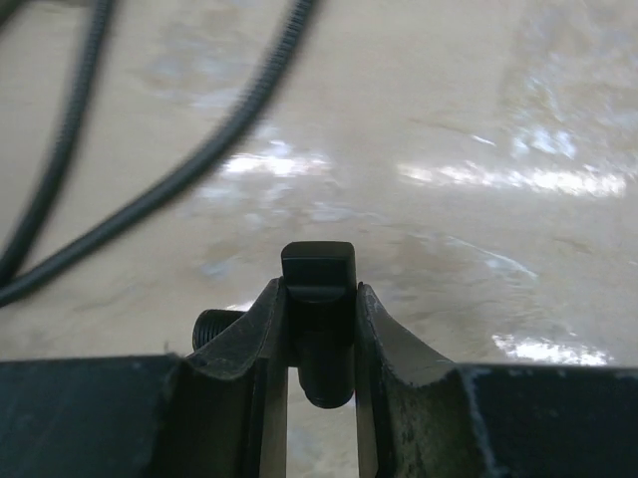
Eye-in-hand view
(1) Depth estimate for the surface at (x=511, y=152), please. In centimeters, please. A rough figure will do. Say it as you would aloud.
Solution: twenty centimetres
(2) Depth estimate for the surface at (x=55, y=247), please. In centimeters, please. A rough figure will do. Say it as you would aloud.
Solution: twenty-nine centimetres
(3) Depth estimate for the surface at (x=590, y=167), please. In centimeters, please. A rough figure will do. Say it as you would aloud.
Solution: nineteen centimetres
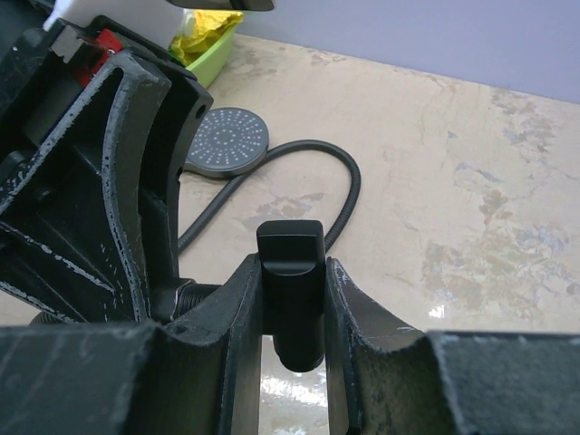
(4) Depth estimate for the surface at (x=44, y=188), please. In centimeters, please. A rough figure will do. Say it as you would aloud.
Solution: thirteen centimetres
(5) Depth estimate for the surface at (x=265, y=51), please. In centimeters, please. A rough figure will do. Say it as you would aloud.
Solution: sixty-six centimetres
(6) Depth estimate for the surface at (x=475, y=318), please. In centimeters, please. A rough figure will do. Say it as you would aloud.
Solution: forty centimetres
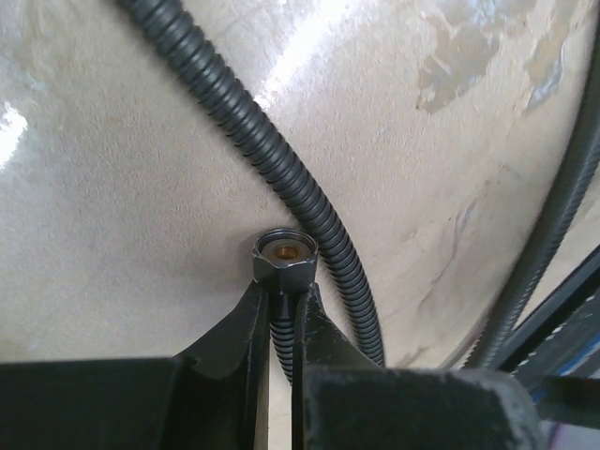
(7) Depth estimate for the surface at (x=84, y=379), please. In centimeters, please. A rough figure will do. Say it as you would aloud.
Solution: three centimetres
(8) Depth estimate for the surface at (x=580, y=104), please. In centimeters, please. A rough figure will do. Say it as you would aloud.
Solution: seventeen centimetres
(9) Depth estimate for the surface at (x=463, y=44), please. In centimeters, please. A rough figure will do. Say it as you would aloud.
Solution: thirteen centimetres
